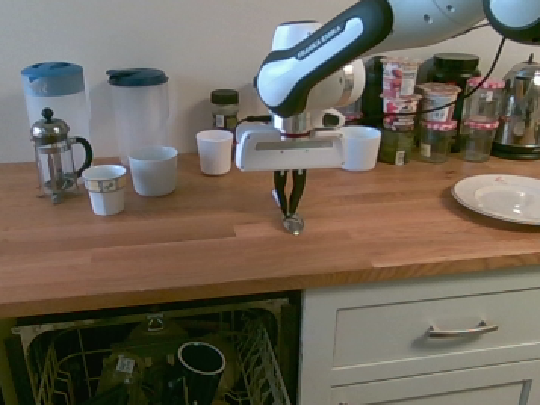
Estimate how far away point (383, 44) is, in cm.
77.0
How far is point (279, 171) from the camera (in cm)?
108.7
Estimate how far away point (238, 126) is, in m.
1.047
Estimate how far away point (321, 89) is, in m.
0.896
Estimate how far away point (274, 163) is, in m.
1.071
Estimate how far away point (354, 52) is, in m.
0.783
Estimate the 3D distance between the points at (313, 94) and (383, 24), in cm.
16.5
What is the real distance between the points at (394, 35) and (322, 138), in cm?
32.6
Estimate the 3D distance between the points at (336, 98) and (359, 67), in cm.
6.1
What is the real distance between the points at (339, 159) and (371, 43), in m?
0.343
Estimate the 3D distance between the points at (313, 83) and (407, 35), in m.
0.147
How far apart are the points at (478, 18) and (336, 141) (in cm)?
38.4
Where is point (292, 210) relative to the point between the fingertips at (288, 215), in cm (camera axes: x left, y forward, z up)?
-0.8, -1.3, 0.8
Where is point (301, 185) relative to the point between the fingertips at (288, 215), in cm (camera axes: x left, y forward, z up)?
-2.3, -3.3, 5.5
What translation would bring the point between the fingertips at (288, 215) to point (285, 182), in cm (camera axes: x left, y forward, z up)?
0.8, -4.1, 6.0
